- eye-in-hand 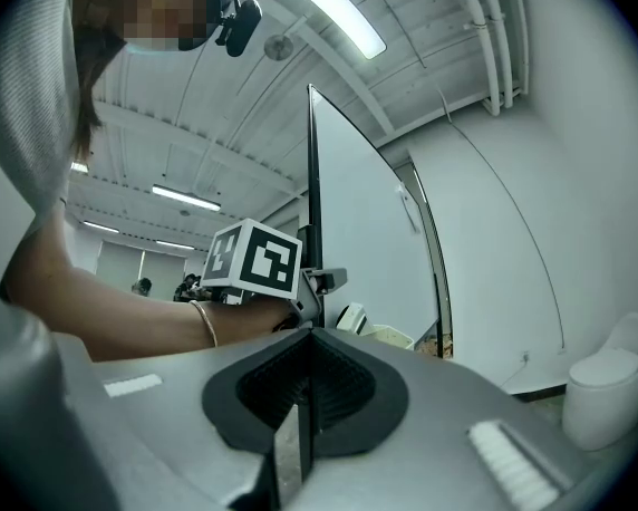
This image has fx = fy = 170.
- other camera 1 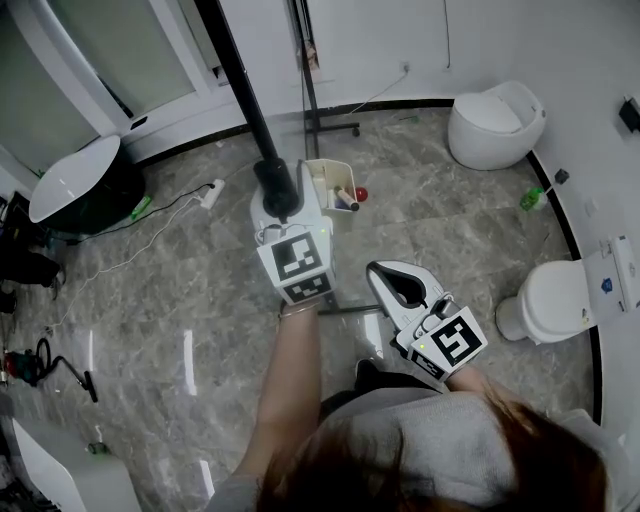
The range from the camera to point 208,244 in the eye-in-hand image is 408 cm.
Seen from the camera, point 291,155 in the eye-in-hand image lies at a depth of 192 cm.
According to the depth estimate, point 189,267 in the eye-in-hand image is 404 cm from the camera.
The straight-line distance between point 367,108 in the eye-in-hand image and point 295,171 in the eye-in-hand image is 125 cm.
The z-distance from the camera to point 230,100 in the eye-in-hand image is 111 cm.
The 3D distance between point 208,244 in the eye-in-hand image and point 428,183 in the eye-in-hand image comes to 490 cm.
